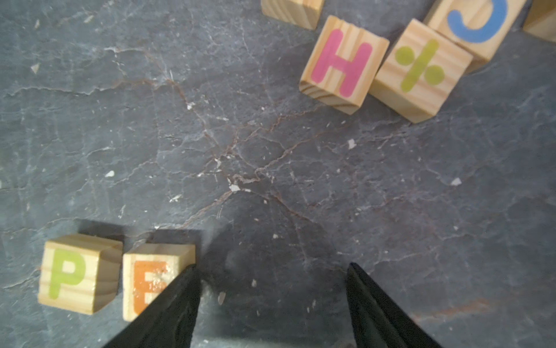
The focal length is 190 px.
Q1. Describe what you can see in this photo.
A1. Several light wooden blocks with coloured letters and symbols lie on a dark grey surface with a veined, stone-like pattern. Some are at the lower left and others are along the top towards the right. Two dark gripper fingers reach in from the bottom edge.

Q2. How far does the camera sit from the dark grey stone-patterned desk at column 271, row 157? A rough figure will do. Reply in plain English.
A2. The camera is 10 centimetres from the dark grey stone-patterned desk at column 271, row 157.

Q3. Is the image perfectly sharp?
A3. No, it looks a little soft and grainy.

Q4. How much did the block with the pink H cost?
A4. I can't tell from the photo.

